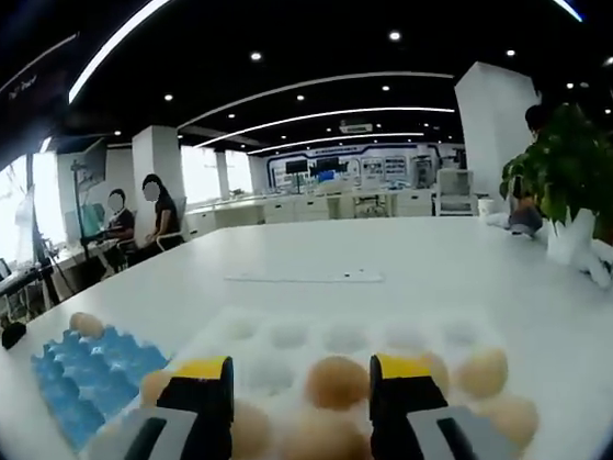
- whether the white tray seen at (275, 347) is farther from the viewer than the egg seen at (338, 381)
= Yes.
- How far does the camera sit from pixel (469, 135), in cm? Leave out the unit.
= 278.3
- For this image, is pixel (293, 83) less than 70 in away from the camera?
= No.
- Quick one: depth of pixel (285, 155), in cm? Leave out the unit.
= 624.0
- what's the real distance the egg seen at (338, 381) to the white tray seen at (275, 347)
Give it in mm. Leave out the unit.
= 76
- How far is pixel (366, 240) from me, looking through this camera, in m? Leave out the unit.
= 0.605
